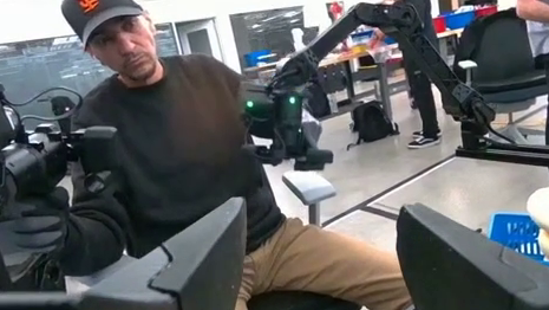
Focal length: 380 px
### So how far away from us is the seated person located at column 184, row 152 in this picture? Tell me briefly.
Roughly 77 centimeters.

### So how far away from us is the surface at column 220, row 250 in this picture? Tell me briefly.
Roughly 8 centimeters.

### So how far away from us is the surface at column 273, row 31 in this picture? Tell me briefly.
Roughly 489 centimeters.

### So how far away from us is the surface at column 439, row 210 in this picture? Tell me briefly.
Roughly 245 centimeters.

